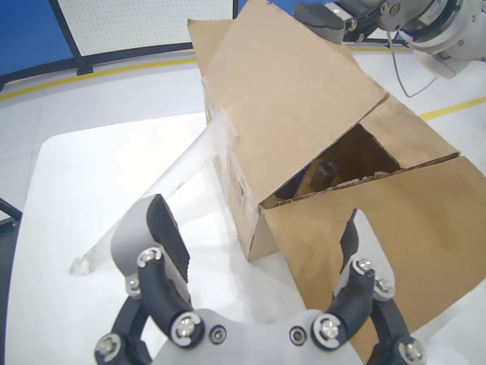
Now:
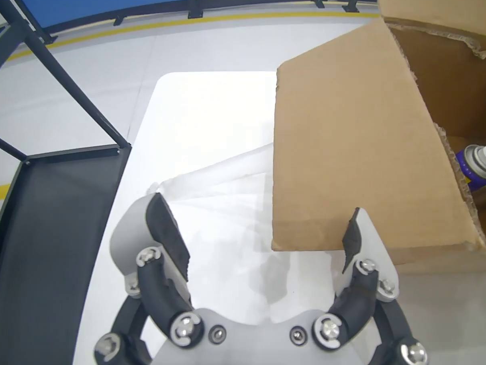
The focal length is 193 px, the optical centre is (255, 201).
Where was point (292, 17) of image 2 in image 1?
[183, 64]
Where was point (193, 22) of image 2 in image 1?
[84, 78]
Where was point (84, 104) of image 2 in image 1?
out of view
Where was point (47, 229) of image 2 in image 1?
out of view
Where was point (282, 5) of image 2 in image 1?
[171, 54]
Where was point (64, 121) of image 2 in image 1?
out of view
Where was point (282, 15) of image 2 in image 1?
[174, 63]
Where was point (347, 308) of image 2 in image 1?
on the gripper
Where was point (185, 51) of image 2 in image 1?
[80, 107]
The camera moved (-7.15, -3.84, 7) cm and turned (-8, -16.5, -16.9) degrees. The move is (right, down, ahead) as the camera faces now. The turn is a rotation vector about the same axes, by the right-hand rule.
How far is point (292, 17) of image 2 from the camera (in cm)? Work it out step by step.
Match in image 1: (183, 64)
Lens distortion: too large to triangulate
Estimated depth: about 163.4 cm
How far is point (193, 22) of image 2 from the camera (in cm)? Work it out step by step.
Match in image 1: (84, 78)
Lens distortion: too large to triangulate
Estimated depth: about 164.2 cm
